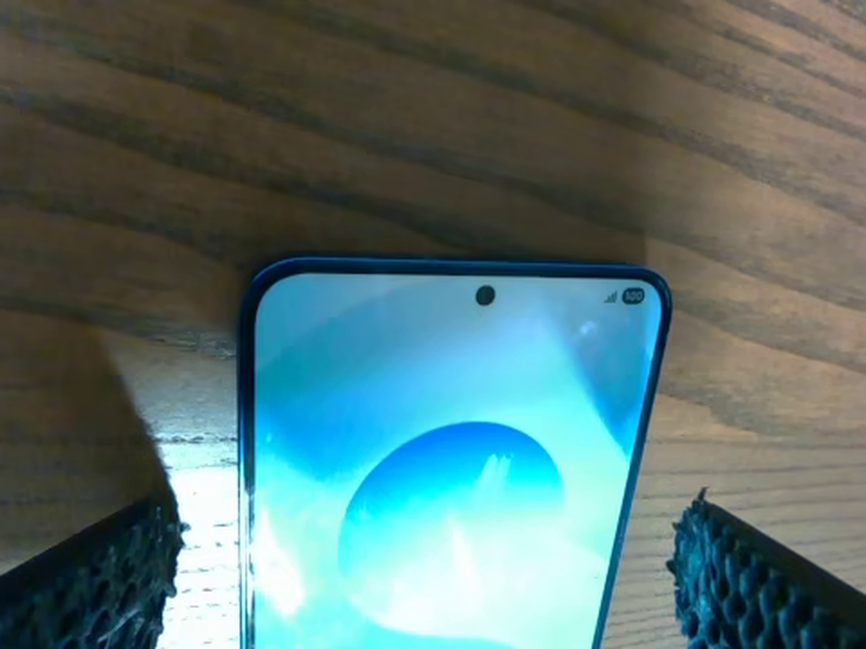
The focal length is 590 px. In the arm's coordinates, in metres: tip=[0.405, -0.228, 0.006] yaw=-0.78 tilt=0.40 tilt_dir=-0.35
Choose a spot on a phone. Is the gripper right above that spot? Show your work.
Phone: at (450, 377)
Where the gripper would land: (408, 509)
Error right in the image ≈ 0.007 m
Error up in the image ≈ 0.024 m
Image right, in the arm's axes = (cos(yaw), sin(yaw)) = (cos(-0.78), sin(-0.78)) = (0.711, -0.703)
Image up, in the arm's axes = (-sin(yaw), cos(yaw)) = (0.703, 0.711)
Move = error right × image right + error up × image up = 0.007 × (0.711, -0.703) + 0.024 × (0.703, 0.711) = (0.022, 0.012) m
Target = tip + move = (0.405, -0.228) + (0.022, 0.012) = (0.427, -0.216) m
Distance to move = √(0.022² + 0.012²) = 0.025 m
Lined up (within 0.02 m)? 0.025 ≥ 0.02, so no
